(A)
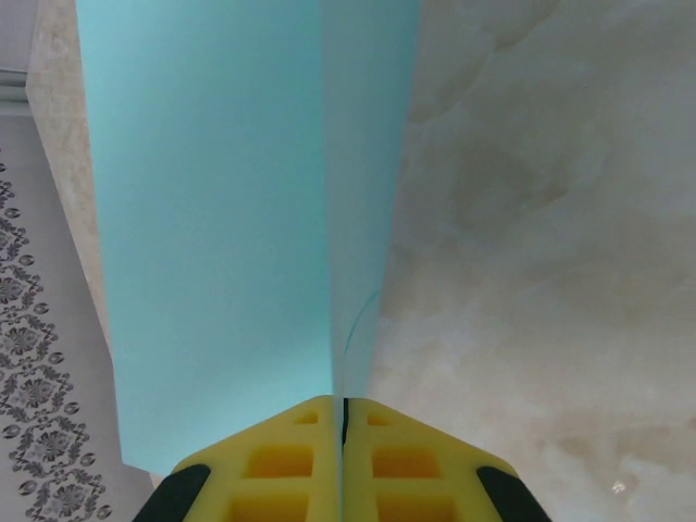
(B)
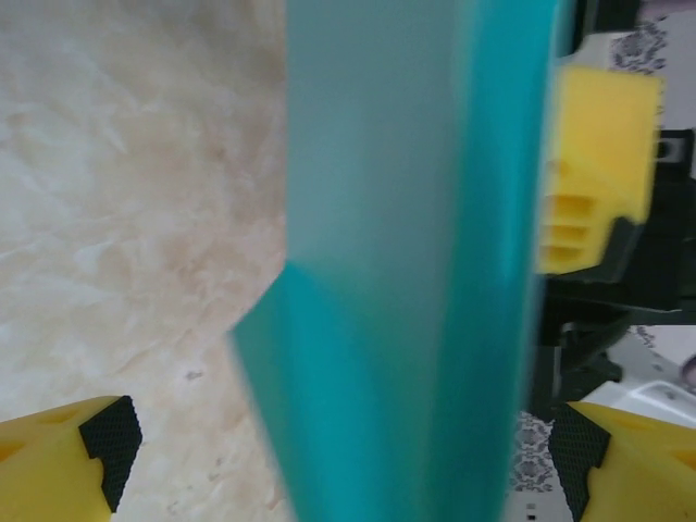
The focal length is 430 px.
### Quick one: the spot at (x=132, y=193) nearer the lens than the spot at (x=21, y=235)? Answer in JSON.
{"value": false}

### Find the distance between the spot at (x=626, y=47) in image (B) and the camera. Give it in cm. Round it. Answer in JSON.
{"value_cm": 58}

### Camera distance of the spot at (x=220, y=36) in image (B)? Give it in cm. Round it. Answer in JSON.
{"value_cm": 31}

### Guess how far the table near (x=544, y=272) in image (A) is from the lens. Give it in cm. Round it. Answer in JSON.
{"value_cm": 12}

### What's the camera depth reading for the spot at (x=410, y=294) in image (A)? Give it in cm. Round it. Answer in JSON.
{"value_cm": 16}

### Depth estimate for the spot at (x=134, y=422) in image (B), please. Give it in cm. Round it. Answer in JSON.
{"value_cm": 9}

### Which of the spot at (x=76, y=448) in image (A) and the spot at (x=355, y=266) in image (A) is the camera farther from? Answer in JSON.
{"value": "spot at (x=76, y=448) in image (A)"}

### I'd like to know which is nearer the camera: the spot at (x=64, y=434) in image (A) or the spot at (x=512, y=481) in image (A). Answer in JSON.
{"value": "spot at (x=512, y=481) in image (A)"}

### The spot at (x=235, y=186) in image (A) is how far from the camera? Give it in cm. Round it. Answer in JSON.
{"value_cm": 14}

